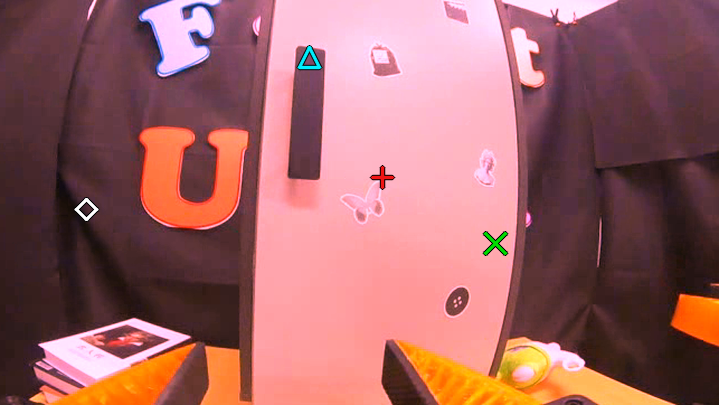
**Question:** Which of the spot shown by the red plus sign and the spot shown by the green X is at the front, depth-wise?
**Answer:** the spot shown by the red plus sign

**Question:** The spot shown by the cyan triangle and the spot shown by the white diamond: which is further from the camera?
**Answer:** the spot shown by the white diamond

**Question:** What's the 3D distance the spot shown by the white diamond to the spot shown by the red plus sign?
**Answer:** about 31.2 inches

